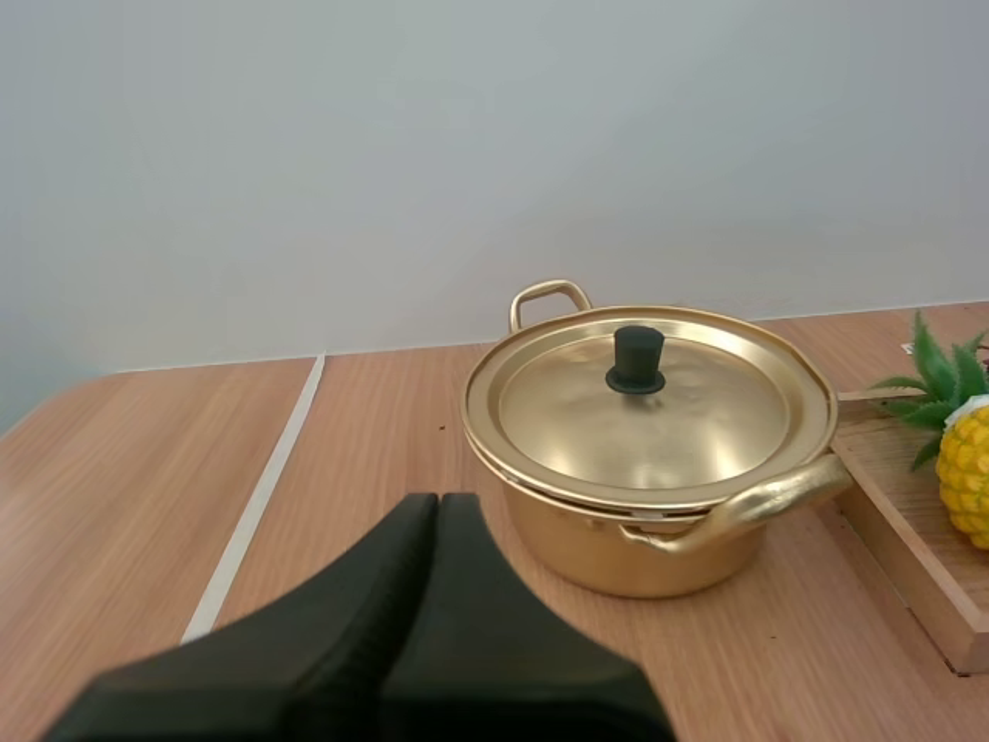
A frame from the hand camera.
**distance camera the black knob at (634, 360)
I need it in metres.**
0.27 metres

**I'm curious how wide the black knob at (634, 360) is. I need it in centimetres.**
2 centimetres

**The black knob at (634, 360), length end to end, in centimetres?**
3 centimetres

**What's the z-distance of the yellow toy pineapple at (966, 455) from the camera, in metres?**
0.25 metres

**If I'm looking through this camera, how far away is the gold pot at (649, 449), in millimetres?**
243 millimetres

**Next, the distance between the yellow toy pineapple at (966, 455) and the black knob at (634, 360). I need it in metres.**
0.14 metres

